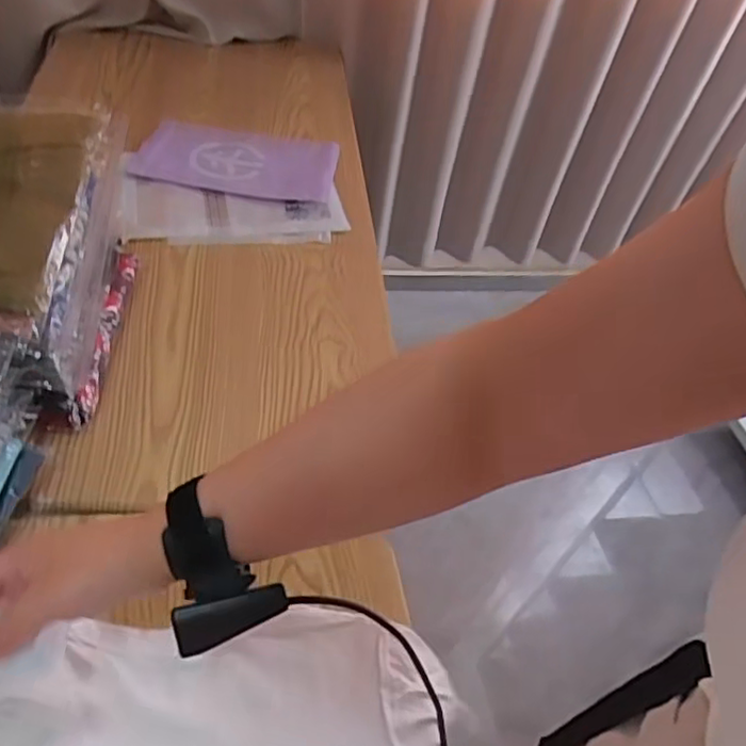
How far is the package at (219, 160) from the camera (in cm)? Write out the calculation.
Edge pixels: (134, 152), (334, 178)
Physical size ~ 32.7 cm
Size in the image = sqrt((334 - 134)**2 + (178 - 152)**2) = 202 px
Focal length ~ 670 px
Depth = focal length * physical size / size in the image = 670 * 32.7 / 202 = 108.5 cm
